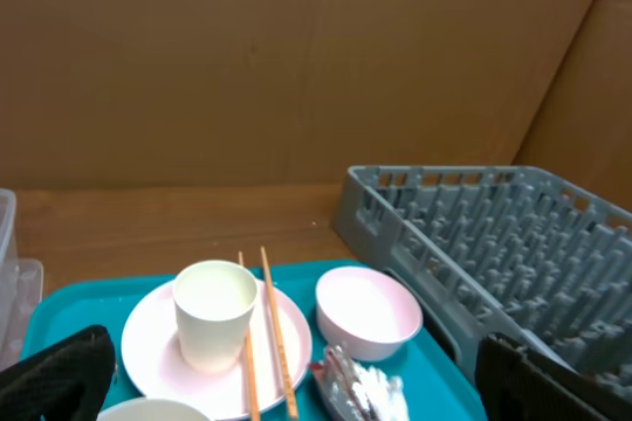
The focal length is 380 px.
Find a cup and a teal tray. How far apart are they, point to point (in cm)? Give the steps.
Cup: at (215, 285), depth ≈ 36.9 cm
Teal tray: at (98, 302), depth ≈ 41.4 cm
Difference across the image ≈ 14.1 cm
Depth difference = 41.4 - 36.9 = 4.5 cm
Distance = sqrt(difference across the image^2 + depth difference^2) = sqrt(14.1^2 + 4.5^2) = 14.8 cm
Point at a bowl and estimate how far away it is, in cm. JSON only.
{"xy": [369, 313], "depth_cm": 46.9}
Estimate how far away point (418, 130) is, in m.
0.812
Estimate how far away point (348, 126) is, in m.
0.741
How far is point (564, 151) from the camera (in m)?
0.911
